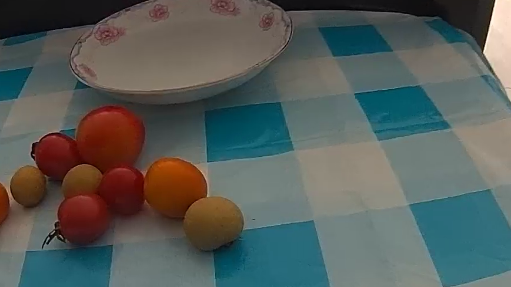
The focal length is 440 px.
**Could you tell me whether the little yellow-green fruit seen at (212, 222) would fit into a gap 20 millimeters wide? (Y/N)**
N

